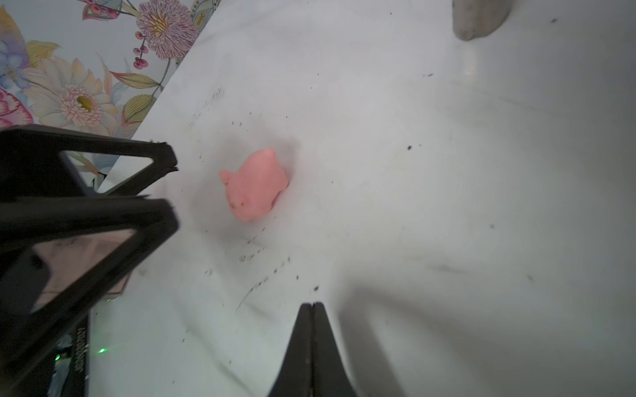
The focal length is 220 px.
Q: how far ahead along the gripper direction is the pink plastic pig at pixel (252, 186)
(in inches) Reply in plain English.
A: The approach depth from the fingertips to the pink plastic pig at pixel (252, 186) is about 2.5 in.
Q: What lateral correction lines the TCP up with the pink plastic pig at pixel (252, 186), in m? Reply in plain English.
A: The left-right offset of the pink plastic pig at pixel (252, 186) with respect to the end effector is 0.034 m left.
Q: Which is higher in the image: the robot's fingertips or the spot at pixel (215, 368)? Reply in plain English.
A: The robot's fingertips are higher in the image.
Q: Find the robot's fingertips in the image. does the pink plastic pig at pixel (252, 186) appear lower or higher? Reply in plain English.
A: The pink plastic pig at pixel (252, 186) is higher in the image.
